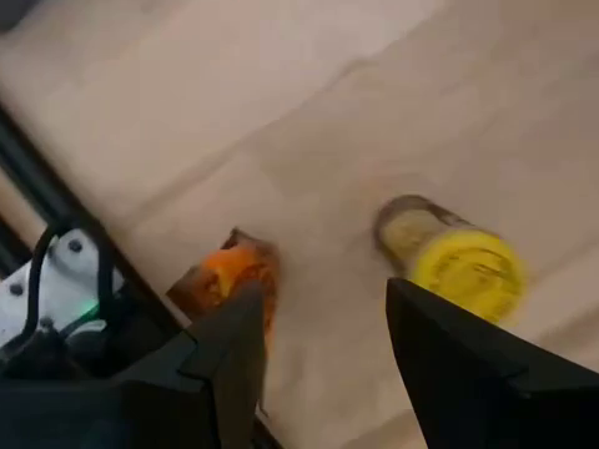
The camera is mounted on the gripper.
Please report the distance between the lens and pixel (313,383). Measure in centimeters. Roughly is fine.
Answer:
I'd say 31cm.
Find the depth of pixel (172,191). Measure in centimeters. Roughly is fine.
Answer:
About 27cm from the camera.
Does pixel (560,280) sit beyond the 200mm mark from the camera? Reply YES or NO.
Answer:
YES
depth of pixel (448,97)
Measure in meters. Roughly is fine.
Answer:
I'd estimate 0.26m.
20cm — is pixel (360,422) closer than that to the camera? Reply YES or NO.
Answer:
NO
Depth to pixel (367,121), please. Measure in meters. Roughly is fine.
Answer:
0.27m from the camera.
